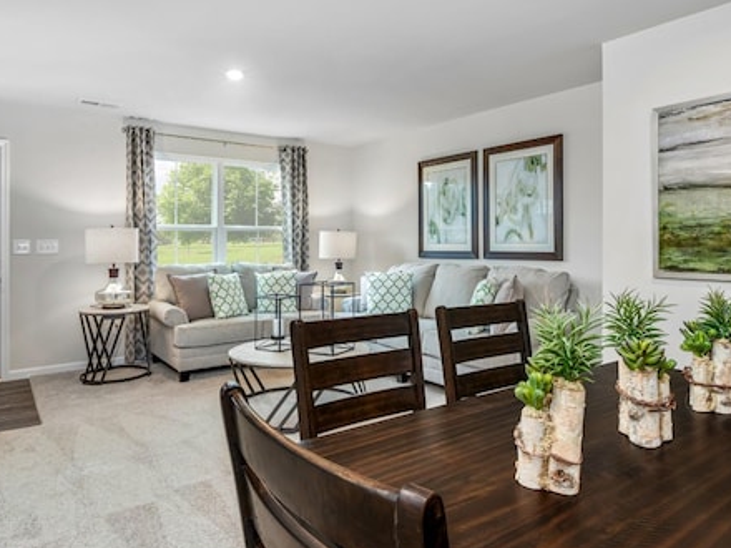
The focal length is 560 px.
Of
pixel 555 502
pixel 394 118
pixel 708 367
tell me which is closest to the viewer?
pixel 555 502

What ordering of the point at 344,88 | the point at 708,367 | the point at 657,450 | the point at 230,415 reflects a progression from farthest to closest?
1. the point at 344,88
2. the point at 708,367
3. the point at 657,450
4. the point at 230,415

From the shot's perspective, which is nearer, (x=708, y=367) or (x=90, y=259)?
(x=708, y=367)

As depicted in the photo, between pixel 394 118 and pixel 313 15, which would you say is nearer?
pixel 313 15

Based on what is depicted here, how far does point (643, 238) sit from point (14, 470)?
3583 mm

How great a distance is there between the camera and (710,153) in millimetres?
2804

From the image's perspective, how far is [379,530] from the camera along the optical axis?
504mm

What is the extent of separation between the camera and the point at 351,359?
153 cm

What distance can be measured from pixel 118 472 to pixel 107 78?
2770 mm

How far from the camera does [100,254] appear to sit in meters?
4.86

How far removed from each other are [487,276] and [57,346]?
395 cm

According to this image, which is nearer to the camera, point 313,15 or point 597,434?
point 597,434

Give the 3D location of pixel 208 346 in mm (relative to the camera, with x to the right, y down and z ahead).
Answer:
(-1374, 630, 4970)

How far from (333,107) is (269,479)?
4555mm

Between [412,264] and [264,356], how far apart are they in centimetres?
267

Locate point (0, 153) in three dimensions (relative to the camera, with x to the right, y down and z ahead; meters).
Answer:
(-3.15, -1.05, 4.89)

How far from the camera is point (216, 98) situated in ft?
15.2

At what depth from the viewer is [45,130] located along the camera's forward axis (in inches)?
199

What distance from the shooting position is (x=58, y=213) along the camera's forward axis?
203 inches

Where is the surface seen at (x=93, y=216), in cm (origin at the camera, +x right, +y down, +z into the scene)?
(-255, -54, 532)

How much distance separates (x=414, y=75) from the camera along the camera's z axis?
3.97m

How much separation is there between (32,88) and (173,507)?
3534 millimetres

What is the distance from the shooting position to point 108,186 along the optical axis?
5369 millimetres
